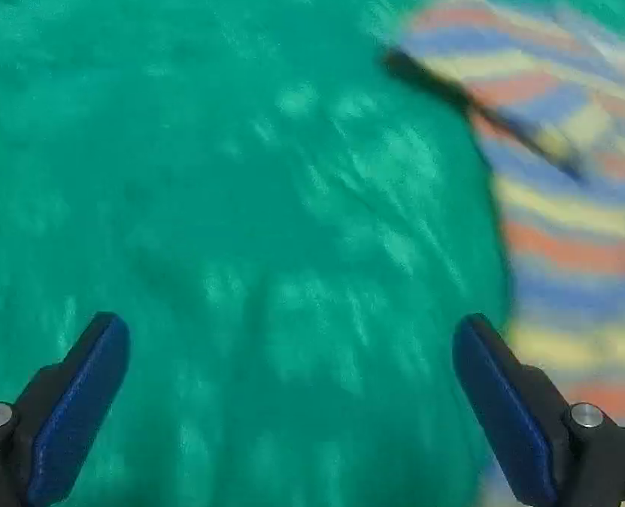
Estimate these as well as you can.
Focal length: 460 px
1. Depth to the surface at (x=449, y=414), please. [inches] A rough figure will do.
About 7 in from the camera.
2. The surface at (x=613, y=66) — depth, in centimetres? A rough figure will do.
About 35 cm.
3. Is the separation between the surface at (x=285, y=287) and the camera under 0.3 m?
Yep.
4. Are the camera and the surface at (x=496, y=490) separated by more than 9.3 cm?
Yep.
